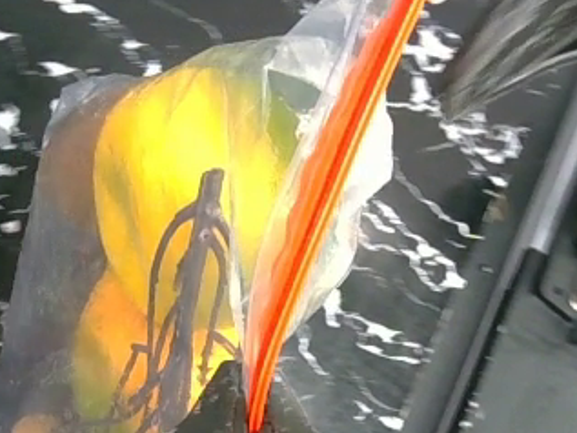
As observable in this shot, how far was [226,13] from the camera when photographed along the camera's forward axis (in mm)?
442

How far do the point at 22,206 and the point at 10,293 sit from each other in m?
0.046

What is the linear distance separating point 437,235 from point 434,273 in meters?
0.026

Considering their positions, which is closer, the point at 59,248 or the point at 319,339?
the point at 59,248

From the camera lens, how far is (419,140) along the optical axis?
1.598ft

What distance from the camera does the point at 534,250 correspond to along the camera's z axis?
0.509 meters

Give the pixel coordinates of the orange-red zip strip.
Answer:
(328, 171)

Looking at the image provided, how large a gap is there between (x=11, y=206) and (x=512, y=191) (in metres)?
0.339

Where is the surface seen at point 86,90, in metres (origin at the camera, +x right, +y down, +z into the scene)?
(-0.111, -0.069, 0.392)

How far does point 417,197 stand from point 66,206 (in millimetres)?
231

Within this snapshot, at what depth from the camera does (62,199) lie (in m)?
0.359

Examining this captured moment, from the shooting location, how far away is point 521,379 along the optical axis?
482 mm

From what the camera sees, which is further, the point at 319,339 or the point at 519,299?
the point at 519,299

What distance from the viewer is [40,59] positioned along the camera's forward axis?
1.266 ft

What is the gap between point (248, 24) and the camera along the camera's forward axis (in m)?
0.447

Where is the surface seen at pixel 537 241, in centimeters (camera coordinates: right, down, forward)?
(17.8, 1.8, 51.2)

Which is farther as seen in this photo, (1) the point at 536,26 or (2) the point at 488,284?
(2) the point at 488,284

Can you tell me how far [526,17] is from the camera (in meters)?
0.125
